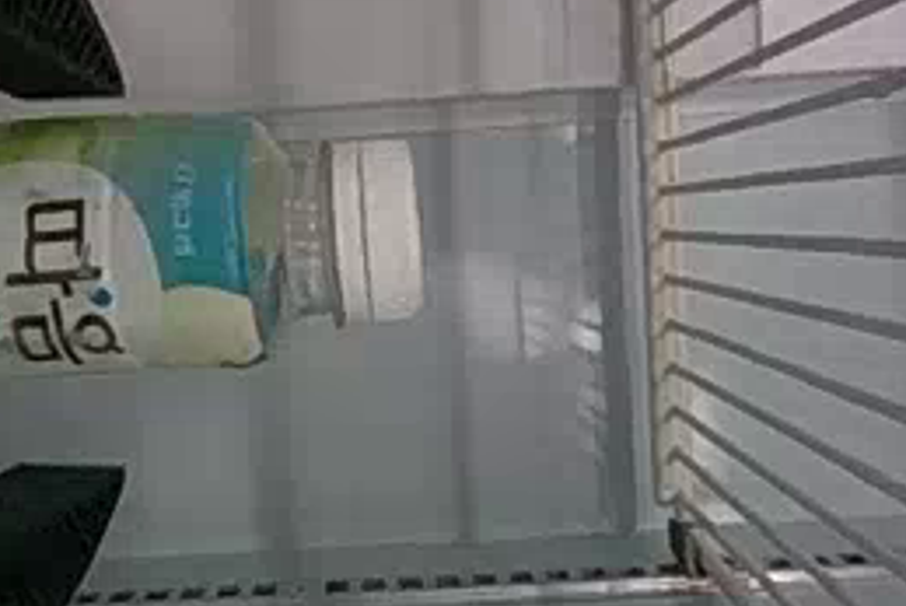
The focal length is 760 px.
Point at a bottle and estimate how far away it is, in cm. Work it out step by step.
Pixel: (92, 243)
Edge pixels: (74, 121), (90, 373)
Span in the image = √((90 − 74)² + (373 − 121)²) = 253 px
Physical span ≈ 5.2 cm
Distance from the camera = focal length × physical span / span in the image = 760 × 5.2 / 253 = 15.6 cm
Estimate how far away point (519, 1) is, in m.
0.299
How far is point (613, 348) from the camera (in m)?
0.329
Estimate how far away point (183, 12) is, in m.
0.302
